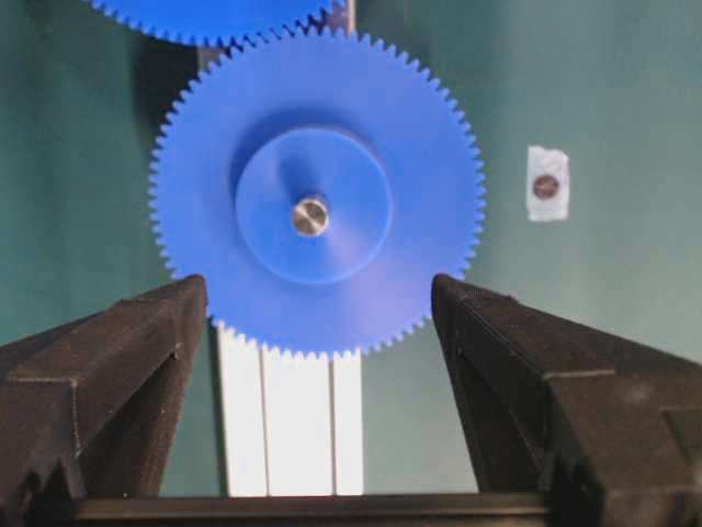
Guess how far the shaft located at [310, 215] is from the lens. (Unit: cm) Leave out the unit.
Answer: 23.1
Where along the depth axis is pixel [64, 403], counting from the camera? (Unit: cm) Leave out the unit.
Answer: 9.6
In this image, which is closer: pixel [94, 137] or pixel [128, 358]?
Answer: pixel [128, 358]
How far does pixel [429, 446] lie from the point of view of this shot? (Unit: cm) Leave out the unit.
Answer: 33.4
